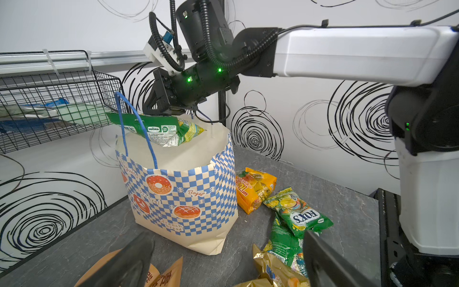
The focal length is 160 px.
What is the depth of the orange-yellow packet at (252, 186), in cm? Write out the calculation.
Real span ≈ 11.0 cm
Opposite edges: (239, 175), (265, 198)
Span in pixels = √((265 - 239)² + (198 - 175)²) = 35 px
Depth = focal length × real span / span in pixels = 160 × 11.0 / 35 = 50.3 cm
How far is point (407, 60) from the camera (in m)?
0.182
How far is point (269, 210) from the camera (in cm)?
52.1
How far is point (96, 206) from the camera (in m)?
0.541
